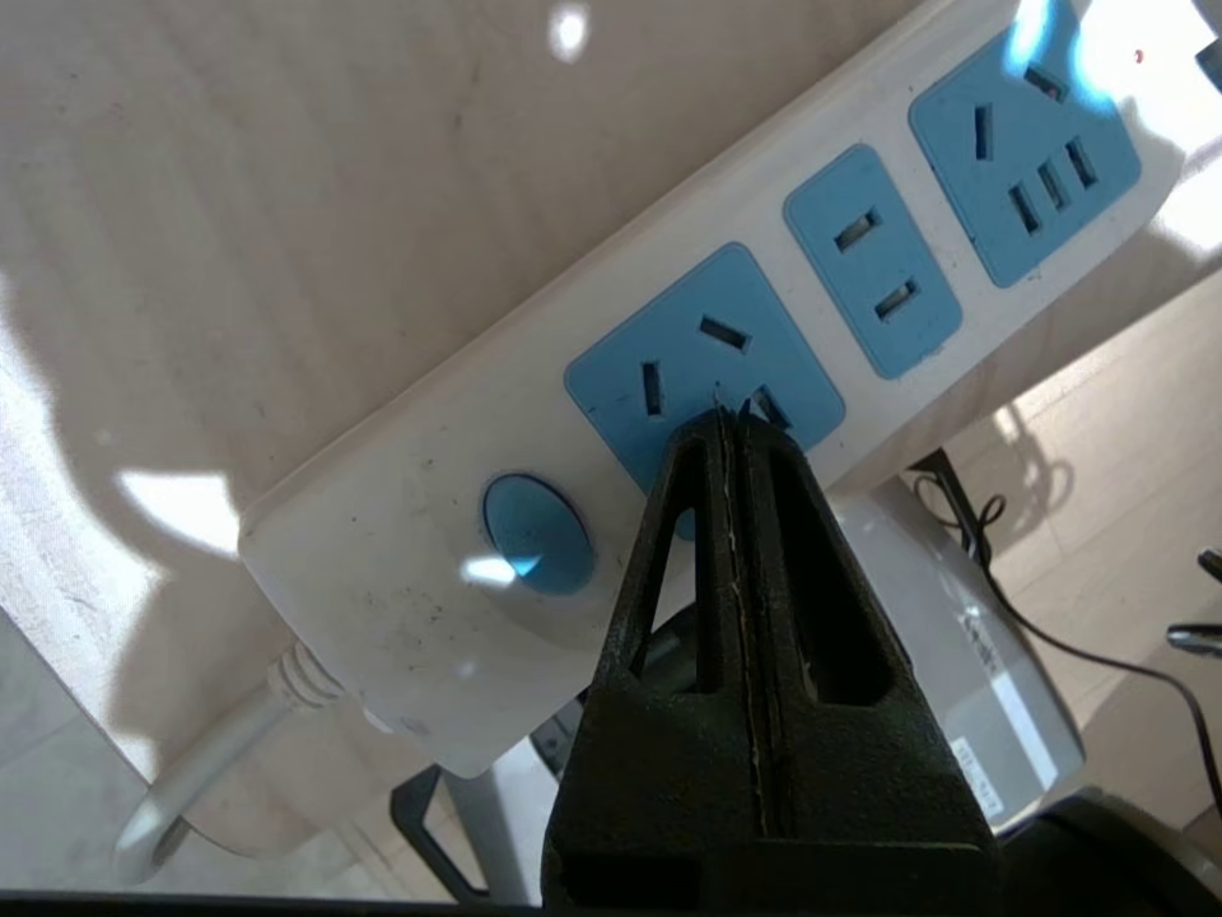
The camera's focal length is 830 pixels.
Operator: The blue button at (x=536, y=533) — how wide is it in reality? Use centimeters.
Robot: approximately 1.5 centimeters
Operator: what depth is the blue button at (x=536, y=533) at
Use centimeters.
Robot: approximately 14.6 centimeters
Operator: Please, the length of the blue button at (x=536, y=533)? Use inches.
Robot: approximately 1.0 inches
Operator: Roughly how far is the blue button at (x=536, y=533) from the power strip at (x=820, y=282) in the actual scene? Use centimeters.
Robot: approximately 6.7 centimeters
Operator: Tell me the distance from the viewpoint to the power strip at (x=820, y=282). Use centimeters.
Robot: approximately 14.8 centimeters
